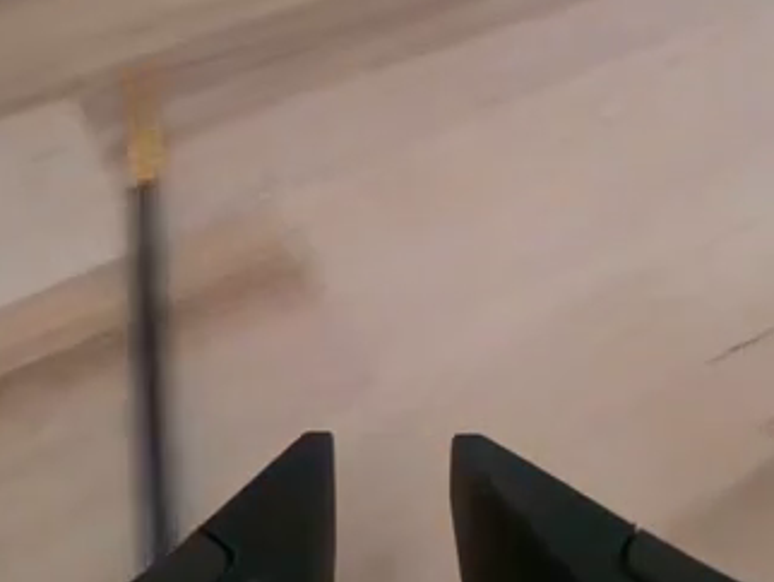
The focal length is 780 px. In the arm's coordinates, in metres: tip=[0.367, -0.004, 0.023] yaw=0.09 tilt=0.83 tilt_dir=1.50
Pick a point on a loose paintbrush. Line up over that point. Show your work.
Loose paintbrush: pixel (147, 345)
Going straight down, the gripper lands at: (353, 527)
Gap right in the picture ≈ -0.039 m
Gap up in the picture ≈ 0.033 m
Picture right, in the arm's axes = (cos(yaw), sin(yaw)) = (cos(0.09), sin(0.09)) = (0.996, 0.090)
Picture up, in the arm's axes = (-sin(yaw), cos(yaw)) = (-0.090, 0.996)
Move = gap right × picture right + gap up × picture up = -0.039 × (0.996, 0.090) + 0.033 × (-0.090, 0.996) = (-0.042, 0.029) m
New position = tip + move = (0.367, -0.004) + (-0.042, 0.029) = (0.325, 0.025) m
Distance to move = √((-0.042)² + 0.029²) = 0.051 m
Lined up already (within 0.02 m)? 0.051 ≥ 0.02, so no
